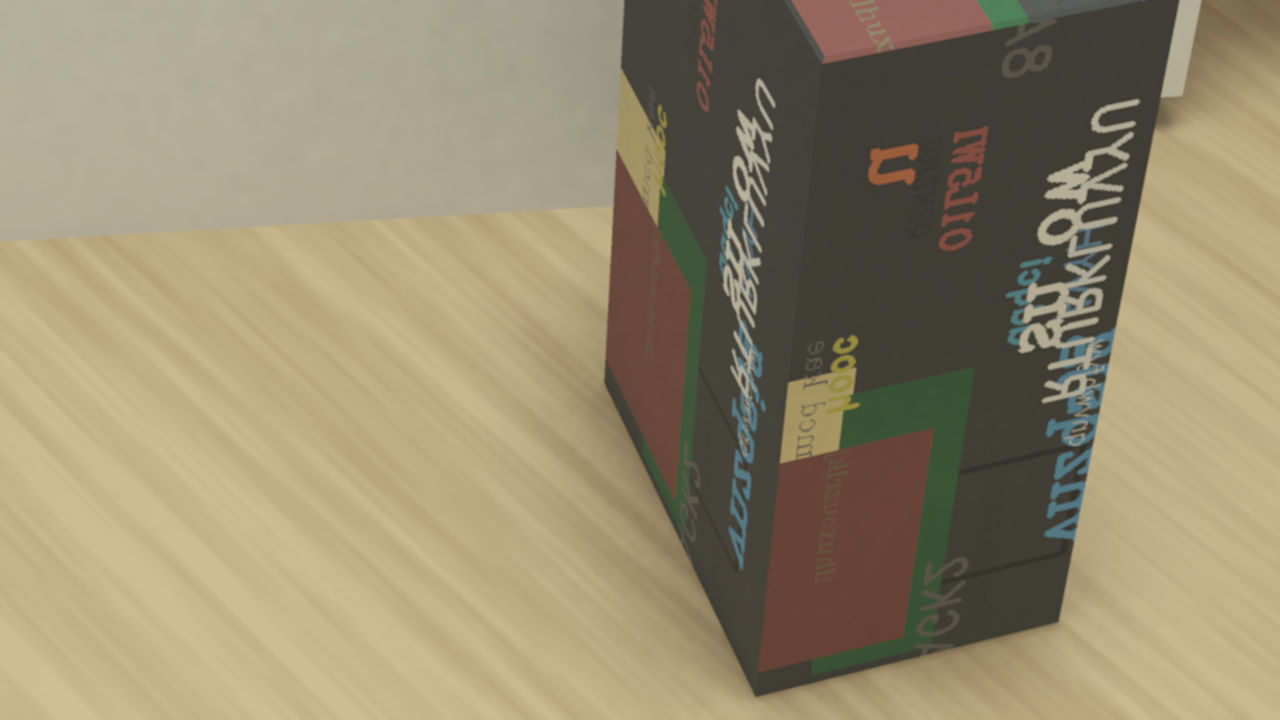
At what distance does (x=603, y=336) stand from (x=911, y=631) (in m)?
0.109

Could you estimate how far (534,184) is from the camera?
788 millimetres

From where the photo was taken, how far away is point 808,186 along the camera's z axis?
600 millimetres

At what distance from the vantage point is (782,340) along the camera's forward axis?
63.1cm

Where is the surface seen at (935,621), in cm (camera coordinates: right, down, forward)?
(5.8, 5.2, 69.8)

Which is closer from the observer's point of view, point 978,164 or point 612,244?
point 978,164

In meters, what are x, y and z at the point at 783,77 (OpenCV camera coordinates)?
(0.024, -0.048, 0.601)

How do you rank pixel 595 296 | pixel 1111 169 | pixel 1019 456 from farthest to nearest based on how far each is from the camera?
pixel 595 296 → pixel 1019 456 → pixel 1111 169

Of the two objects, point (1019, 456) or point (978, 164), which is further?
point (1019, 456)

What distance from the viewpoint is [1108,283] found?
0.644m

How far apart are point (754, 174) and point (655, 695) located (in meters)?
0.122

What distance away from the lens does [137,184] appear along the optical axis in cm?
77.3

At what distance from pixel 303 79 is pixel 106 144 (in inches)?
1.79

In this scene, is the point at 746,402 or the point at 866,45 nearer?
the point at 866,45

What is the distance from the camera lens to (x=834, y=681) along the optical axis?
70.0 cm

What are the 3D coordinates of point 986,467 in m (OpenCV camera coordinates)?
(0.066, 0.020, 0.669)

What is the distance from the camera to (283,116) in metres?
0.765

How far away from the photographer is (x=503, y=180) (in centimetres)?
78.6

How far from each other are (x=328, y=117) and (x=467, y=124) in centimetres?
3.1

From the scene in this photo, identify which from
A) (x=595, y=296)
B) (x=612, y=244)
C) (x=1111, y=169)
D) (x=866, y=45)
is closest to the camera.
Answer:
(x=866, y=45)

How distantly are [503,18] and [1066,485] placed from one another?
164mm

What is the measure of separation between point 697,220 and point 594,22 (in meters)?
0.105

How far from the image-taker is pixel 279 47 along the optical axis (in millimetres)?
751
